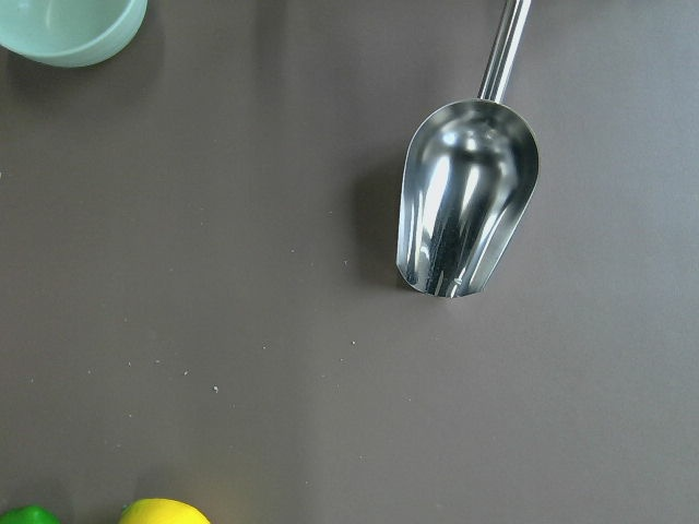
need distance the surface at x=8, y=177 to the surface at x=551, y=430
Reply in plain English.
Straight-line distance, the surface at x=8, y=177 to the surface at x=551, y=430: 18.9 in.
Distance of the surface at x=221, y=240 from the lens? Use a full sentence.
As far as I can tell, the surface at x=221, y=240 is 16.0 in from the camera.
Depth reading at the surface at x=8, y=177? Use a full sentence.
In this image, the depth of the surface at x=8, y=177 is roughly 16.5 in.
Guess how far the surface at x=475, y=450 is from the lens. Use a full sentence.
From where the picture was taken, the surface at x=475, y=450 is about 15.1 in away.
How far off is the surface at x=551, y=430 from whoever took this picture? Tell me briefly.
The surface at x=551, y=430 sits 15.1 in from the camera.
